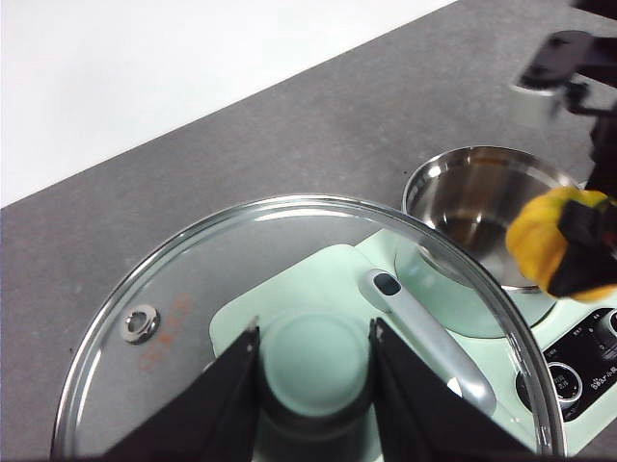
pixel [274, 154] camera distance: 63.8 cm
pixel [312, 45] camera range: 73.5 cm
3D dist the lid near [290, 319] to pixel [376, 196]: 48.3 cm
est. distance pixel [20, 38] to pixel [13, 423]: 40.9 cm
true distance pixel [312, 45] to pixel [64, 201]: 45.4 cm
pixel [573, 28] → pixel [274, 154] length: 59.5 cm
